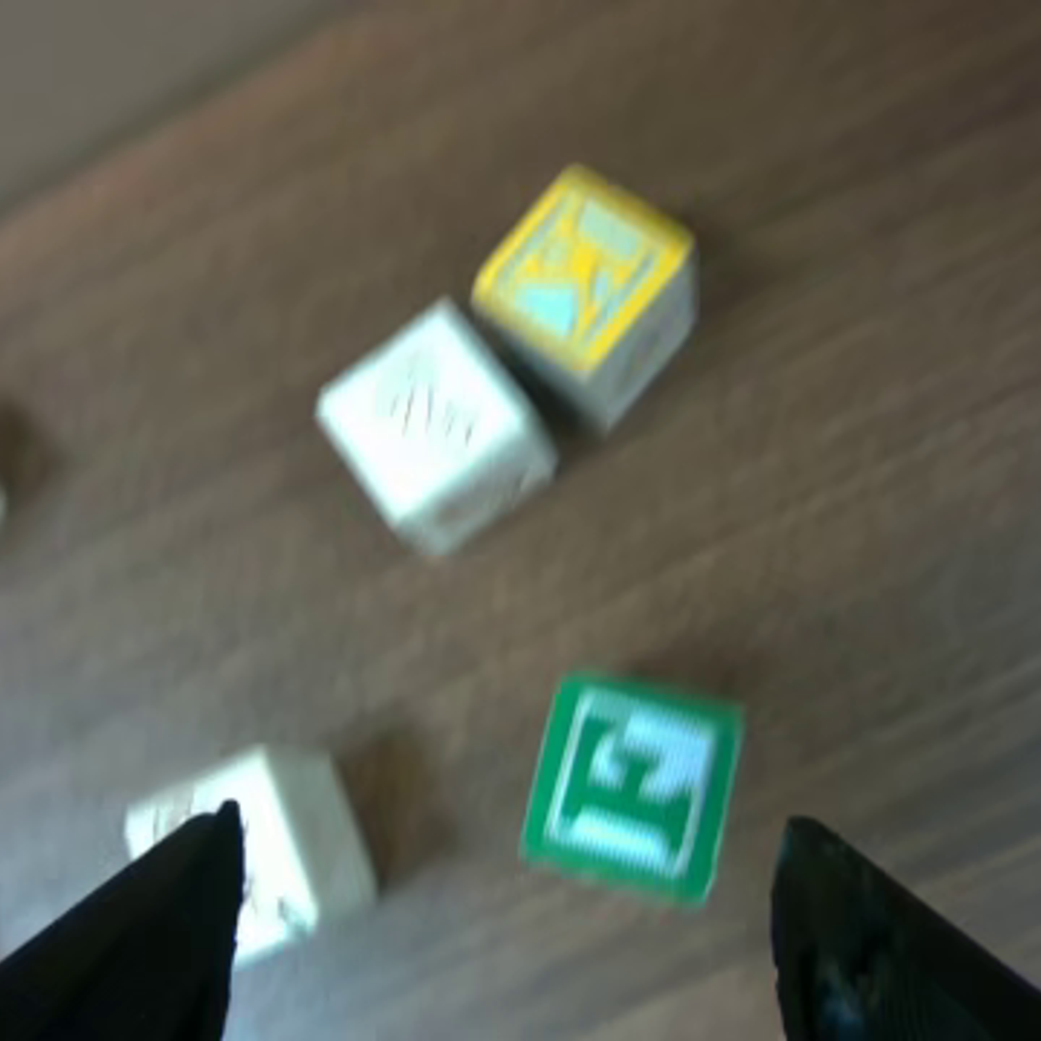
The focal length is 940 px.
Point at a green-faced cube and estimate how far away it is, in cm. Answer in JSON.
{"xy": [640, 747], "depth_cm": 14.8}
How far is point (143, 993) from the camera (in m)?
0.071
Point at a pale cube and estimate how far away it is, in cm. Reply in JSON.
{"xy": [429, 417], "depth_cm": 17.4}
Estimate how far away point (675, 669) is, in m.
0.180
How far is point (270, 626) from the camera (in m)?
0.201
